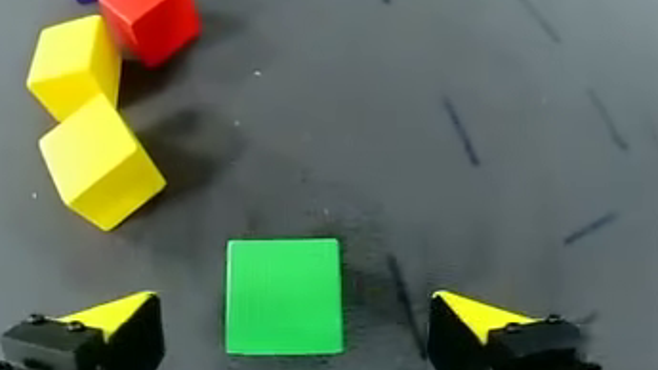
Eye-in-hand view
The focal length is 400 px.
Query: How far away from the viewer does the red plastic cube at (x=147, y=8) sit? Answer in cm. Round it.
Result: 14 centimetres
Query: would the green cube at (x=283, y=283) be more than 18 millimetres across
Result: yep
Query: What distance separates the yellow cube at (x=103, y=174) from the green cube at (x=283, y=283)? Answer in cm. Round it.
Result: 6 centimetres
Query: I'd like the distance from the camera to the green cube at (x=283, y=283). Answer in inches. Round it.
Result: 4 inches
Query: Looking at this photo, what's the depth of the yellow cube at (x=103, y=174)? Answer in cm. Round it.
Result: 11 centimetres
